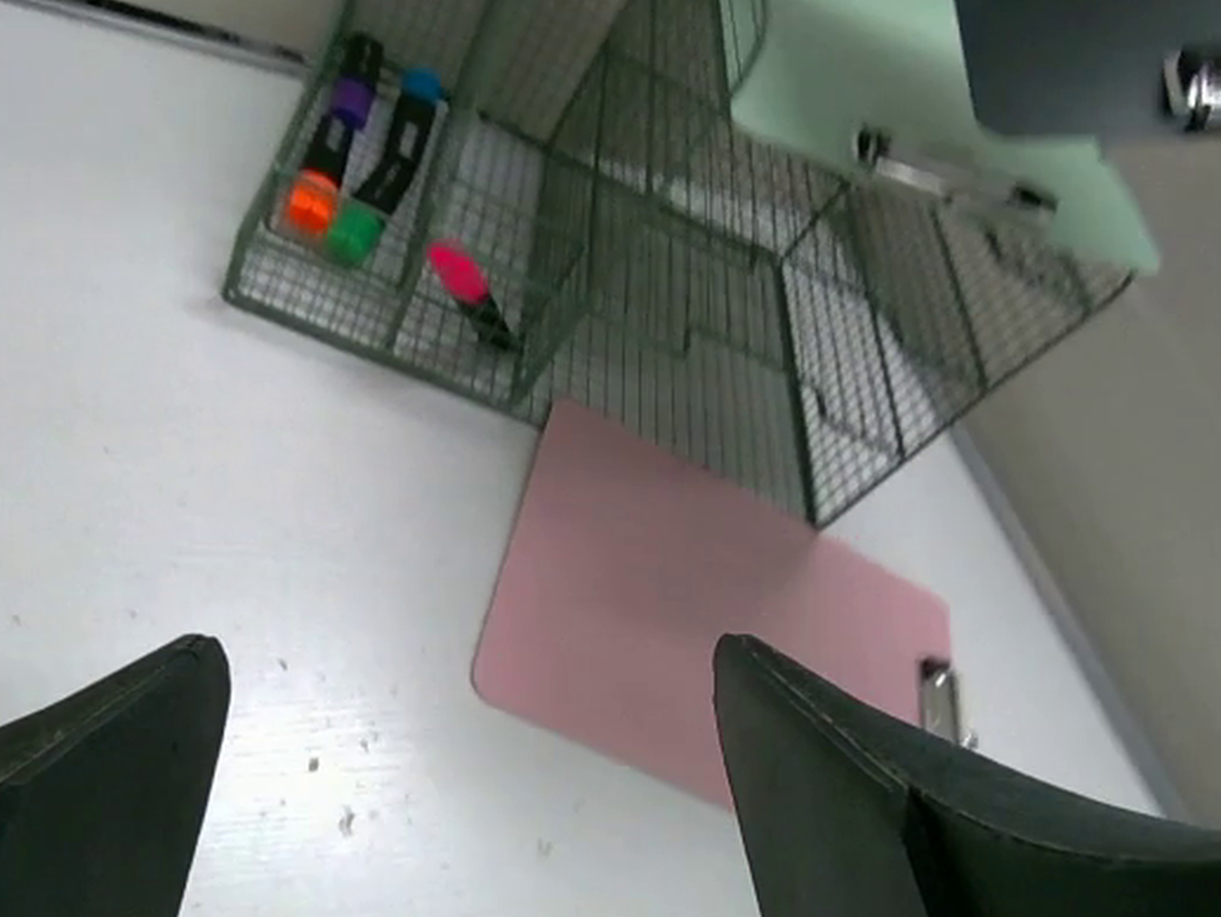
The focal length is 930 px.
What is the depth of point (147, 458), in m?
0.426
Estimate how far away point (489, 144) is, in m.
0.690
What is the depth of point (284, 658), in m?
0.402
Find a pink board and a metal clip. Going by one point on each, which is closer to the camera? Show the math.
Pink board: at (642, 557), depth ≈ 52.9 cm
Metal clip: at (1208, 81), depth ≈ 28.9 cm
Compare the depths: 28.9 < 52.9
Answer: metal clip
